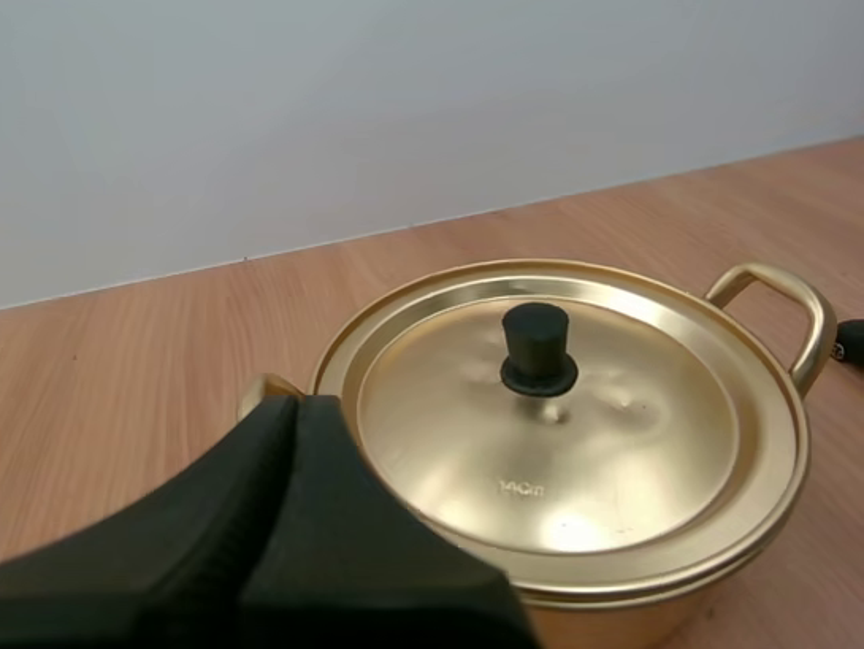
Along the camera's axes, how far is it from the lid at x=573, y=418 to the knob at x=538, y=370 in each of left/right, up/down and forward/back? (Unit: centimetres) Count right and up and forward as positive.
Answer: -0.9, +1.4, +0.9
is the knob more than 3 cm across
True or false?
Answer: False
